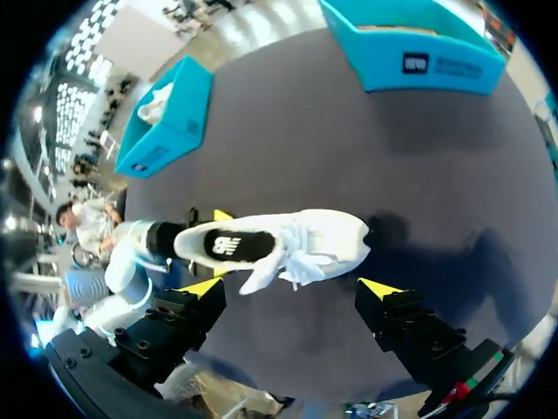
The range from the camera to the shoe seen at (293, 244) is 214 millimeters.
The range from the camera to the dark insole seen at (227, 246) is 304 millimeters.
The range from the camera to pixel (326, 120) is 304 millimeters.
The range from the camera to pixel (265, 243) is 286 millimeters.
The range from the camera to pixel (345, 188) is 283 millimeters.
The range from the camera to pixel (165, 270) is 319 millimeters.
